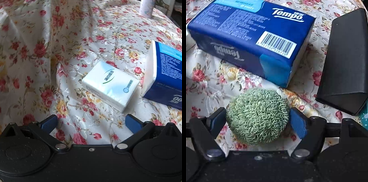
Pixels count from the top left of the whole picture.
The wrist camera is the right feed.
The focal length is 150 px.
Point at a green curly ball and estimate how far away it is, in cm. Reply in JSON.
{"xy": [258, 116], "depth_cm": 11.7}
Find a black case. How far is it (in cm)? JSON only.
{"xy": [347, 62], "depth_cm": 15.9}
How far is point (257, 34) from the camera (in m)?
0.158
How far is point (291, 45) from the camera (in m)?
0.149
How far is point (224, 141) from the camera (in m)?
0.158
